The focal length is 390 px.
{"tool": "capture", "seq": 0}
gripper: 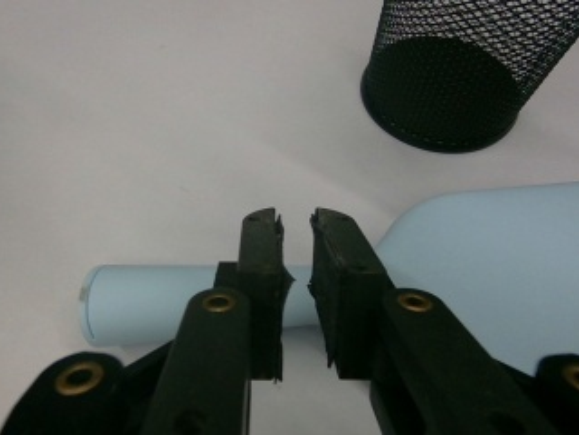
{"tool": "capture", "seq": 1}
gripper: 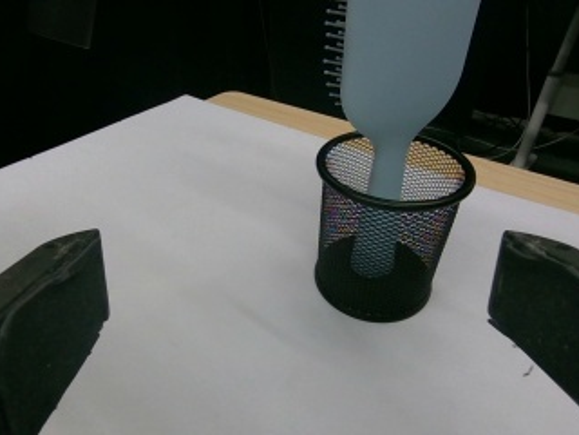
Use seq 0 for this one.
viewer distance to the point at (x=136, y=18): 26cm
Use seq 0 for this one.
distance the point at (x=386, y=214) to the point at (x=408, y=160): 3cm
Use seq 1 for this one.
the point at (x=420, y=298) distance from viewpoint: 26cm
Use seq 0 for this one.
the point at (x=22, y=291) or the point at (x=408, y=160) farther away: The point at (x=408, y=160)
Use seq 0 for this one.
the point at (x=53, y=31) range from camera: 25cm
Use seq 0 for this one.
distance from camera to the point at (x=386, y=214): 19cm
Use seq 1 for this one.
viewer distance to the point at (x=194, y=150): 45cm
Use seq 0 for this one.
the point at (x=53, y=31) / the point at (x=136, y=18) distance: 6cm
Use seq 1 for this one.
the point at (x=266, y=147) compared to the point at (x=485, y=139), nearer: The point at (x=266, y=147)
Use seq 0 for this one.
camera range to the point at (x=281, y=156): 20cm
